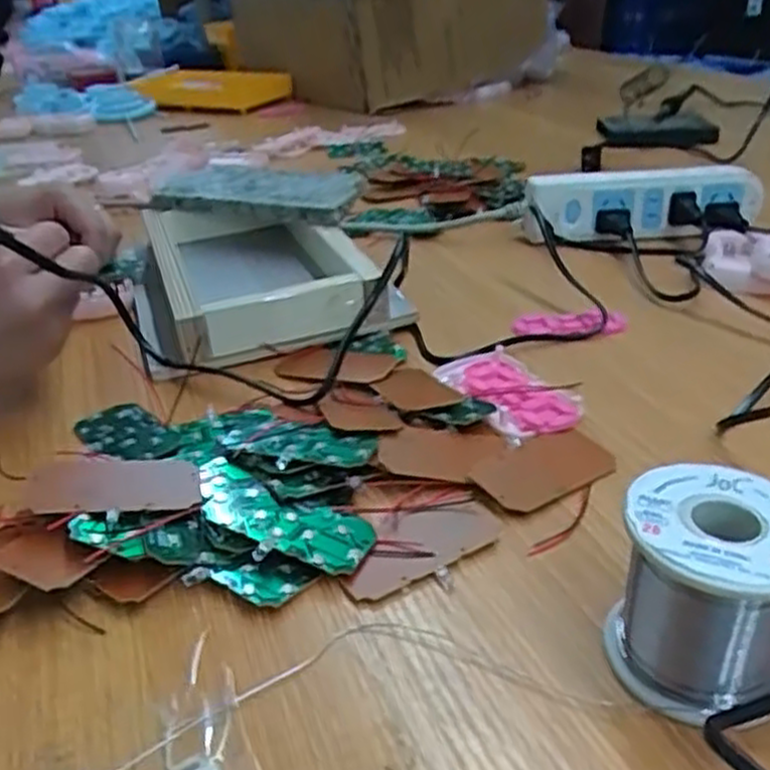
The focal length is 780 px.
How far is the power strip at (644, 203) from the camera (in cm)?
65.6
